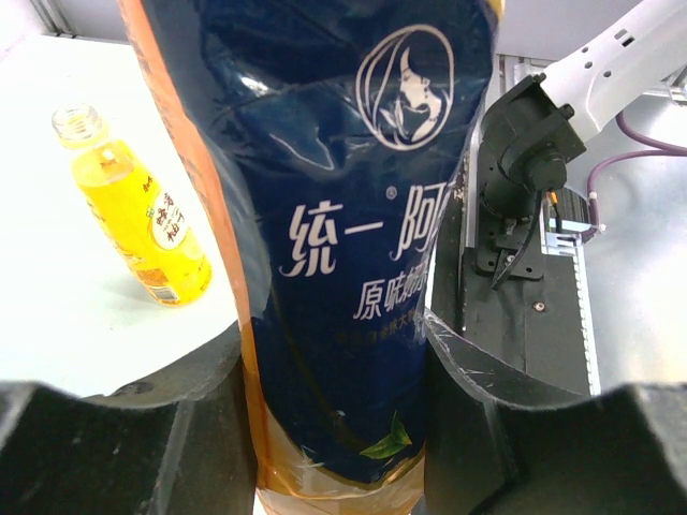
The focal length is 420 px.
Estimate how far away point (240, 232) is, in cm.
7.1
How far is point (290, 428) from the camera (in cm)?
9.5
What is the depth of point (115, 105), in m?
0.597
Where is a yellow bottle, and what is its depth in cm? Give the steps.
Position in the image: (136, 214)
Edge pixels: (100, 223), (158, 183)
Span in pixels = sqrt((158 - 100)**2 + (223 - 183)**2) = 70 px
True span ~ 5.3 cm
Distance = focal length * true span / span in pixels = 420 * 5.3 / 70 = 31.8 cm
